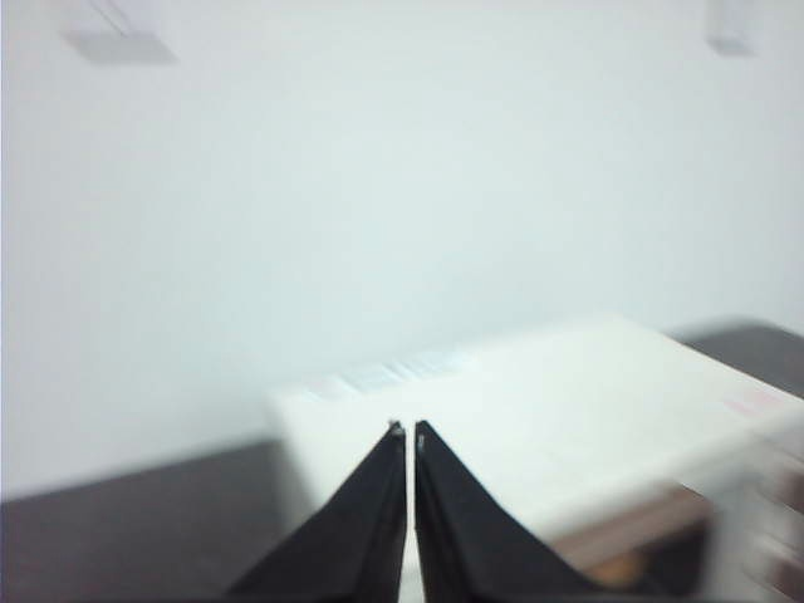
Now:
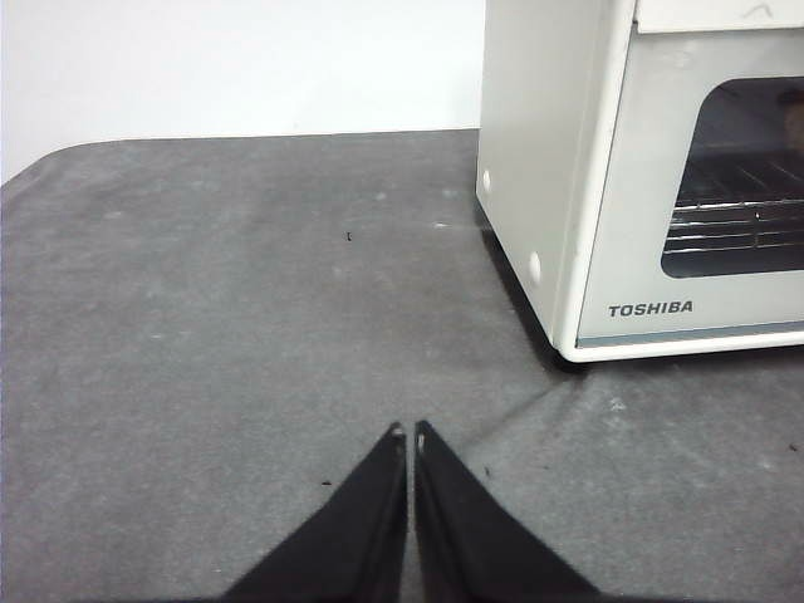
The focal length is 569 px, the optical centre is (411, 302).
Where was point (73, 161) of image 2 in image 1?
out of view
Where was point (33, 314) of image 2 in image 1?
out of view
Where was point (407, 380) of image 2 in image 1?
out of view
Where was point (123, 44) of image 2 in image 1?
out of view
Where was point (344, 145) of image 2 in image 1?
[159, 479]
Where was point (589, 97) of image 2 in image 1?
out of view
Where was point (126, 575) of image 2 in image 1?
out of view
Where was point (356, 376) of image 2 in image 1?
out of view
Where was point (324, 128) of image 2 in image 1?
[137, 460]
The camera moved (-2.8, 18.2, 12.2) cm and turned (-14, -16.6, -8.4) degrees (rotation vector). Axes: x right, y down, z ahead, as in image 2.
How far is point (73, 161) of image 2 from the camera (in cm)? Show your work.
Match in image 1: out of view, so can't triangulate
Depth by eye ≈ 62.6 cm
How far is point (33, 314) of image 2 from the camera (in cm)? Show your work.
Match in image 1: out of view, so can't triangulate
Depth by eye ≈ 37.4 cm
